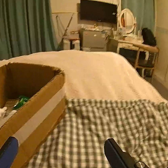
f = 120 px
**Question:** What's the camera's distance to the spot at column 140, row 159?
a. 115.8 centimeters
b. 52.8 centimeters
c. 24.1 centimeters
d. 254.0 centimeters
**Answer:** c. 24.1 centimeters

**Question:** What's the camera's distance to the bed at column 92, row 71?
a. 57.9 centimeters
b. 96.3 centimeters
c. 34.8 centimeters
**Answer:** a. 57.9 centimeters

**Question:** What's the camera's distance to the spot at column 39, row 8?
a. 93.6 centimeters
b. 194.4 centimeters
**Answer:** b. 194.4 centimeters

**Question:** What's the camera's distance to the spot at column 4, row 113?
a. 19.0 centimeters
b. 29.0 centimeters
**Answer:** b. 29.0 centimeters

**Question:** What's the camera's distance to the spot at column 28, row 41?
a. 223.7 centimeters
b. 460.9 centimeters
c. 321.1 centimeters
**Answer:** a. 223.7 centimeters

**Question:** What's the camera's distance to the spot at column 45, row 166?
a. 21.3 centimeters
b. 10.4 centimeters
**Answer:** a. 21.3 centimeters

